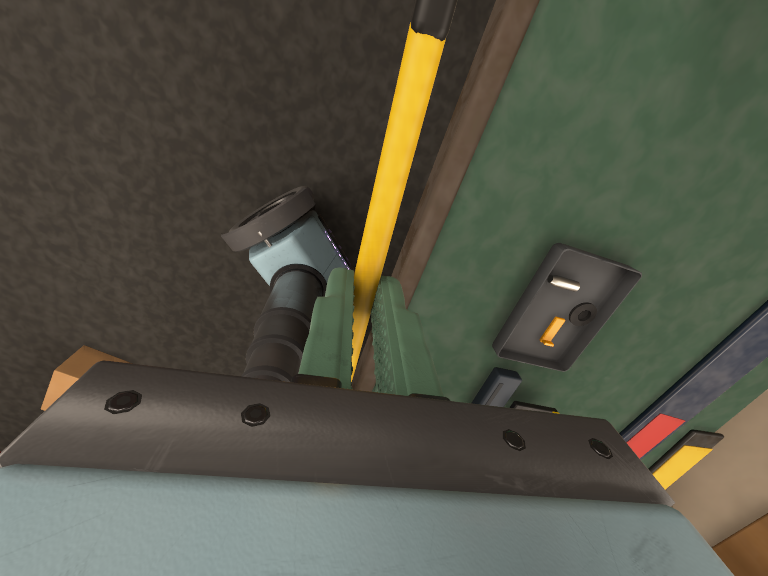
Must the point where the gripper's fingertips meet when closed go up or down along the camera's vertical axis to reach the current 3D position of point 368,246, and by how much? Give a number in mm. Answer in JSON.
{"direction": "up", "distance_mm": 18}

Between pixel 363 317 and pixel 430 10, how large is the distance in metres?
0.114

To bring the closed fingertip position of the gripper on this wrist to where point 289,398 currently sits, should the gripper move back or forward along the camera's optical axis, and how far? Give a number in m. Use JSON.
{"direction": "back", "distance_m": 0.093}

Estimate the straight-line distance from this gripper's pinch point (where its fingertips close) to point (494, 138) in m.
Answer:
0.408

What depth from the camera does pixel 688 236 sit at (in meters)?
0.555

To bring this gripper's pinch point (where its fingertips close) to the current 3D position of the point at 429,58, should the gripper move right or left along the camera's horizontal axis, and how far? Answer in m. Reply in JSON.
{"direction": "right", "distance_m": 0.025}

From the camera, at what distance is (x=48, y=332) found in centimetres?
151.4

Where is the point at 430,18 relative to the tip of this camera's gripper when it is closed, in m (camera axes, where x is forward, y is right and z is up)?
(-0.061, 0.024, 0.080)

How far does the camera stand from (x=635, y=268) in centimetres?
58.0

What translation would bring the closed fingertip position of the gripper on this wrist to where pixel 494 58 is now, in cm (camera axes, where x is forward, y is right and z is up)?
(25.0, 15.2, 29.6)

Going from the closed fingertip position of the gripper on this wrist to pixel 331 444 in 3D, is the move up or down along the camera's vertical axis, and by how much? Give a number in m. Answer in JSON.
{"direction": "down", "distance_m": 0.026}

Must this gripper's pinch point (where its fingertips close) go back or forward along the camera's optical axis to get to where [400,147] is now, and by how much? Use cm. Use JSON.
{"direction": "back", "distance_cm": 4.2}

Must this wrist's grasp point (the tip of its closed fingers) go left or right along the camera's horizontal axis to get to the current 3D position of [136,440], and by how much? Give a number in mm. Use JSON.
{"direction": "left", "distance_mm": 26}

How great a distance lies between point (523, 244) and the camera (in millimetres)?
539

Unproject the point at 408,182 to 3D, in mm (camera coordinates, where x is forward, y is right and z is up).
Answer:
(1300, 102, 438)

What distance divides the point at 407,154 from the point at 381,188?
1.5cm

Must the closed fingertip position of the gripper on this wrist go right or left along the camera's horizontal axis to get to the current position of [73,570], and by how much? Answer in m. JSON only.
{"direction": "left", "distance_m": 0.023}

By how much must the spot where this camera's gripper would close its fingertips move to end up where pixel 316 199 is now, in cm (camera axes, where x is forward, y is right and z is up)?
(115.3, -27.1, 37.0)

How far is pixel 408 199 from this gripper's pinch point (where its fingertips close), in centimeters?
124.6
